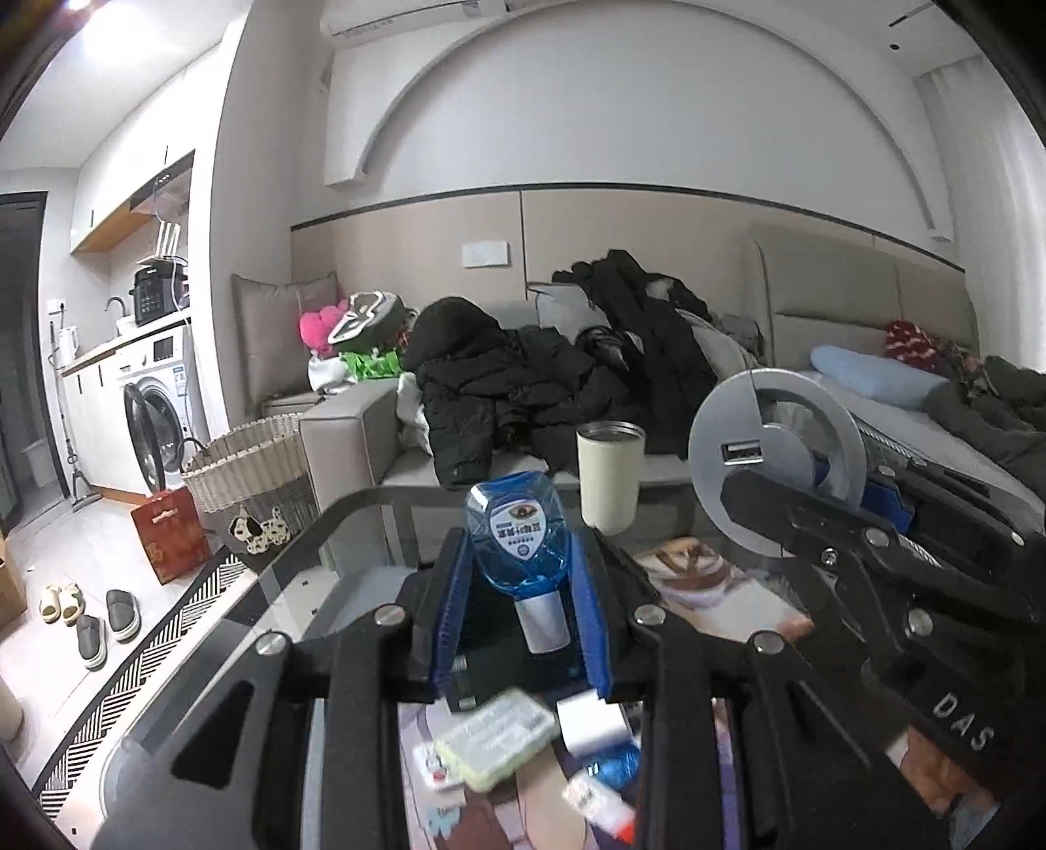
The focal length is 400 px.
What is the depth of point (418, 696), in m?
0.07
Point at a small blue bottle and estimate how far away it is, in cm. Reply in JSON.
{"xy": [517, 530], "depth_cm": 11.4}
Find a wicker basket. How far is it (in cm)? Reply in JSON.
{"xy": [249, 471], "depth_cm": 94.3}
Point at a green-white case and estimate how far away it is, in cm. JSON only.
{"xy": [497, 739], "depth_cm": 21.2}
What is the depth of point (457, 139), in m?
1.32
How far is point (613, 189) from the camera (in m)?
1.33
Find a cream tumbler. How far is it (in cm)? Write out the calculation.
Pixel: (608, 478)
Opposite edges: (579, 478), (641, 478)
Apparent span = 641 - 579 = 62 px
True span ~ 7.7 cm
Distance from the camera = focal length * true span / apparent span = 400 * 7.7 / 62 = 49.7 cm
